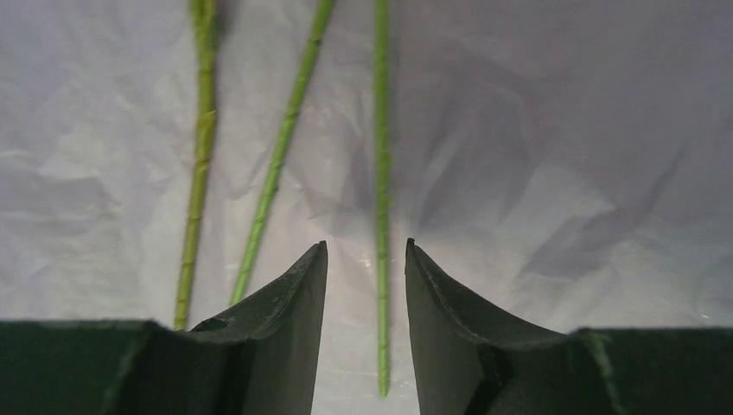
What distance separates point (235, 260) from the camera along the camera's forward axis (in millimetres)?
175

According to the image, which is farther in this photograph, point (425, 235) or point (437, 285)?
point (425, 235)

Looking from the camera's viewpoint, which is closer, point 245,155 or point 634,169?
point 634,169

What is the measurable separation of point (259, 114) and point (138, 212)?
0.076m

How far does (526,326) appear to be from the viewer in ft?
0.239

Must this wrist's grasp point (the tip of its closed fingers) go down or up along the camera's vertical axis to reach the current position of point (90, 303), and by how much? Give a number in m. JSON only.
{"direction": "down", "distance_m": 0.030}

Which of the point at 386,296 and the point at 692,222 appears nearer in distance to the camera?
the point at 692,222

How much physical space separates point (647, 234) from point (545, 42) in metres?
0.074

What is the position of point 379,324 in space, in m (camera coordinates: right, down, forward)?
(0.004, 0.056, 0.178)

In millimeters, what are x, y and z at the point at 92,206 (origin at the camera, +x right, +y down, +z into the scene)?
(-124, -1, 165)

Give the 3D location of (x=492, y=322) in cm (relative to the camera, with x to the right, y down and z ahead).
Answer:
(2.5, 2.3, 7.5)

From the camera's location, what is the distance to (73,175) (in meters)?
0.159

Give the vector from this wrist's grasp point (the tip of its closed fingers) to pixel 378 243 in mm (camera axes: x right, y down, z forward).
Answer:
(5, -2, 11)

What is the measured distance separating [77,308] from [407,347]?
6.41 inches

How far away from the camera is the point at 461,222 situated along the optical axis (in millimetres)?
151

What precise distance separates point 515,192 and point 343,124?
0.070 m

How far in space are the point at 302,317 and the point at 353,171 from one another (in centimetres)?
7.3

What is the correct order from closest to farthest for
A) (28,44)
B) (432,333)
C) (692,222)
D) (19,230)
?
(432,333)
(692,222)
(28,44)
(19,230)

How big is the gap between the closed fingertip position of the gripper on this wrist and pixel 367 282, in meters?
0.026

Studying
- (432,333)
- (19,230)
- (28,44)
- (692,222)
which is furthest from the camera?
(19,230)

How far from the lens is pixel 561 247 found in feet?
0.470

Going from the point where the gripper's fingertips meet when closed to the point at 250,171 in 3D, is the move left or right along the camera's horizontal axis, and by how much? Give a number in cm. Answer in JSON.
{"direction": "left", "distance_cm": 4.8}

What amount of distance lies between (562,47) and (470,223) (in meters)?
0.069

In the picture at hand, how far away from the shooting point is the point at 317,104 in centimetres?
14.0

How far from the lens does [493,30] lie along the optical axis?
120mm

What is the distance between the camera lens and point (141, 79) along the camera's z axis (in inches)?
5.62

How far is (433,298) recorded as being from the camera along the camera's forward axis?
3.53 inches
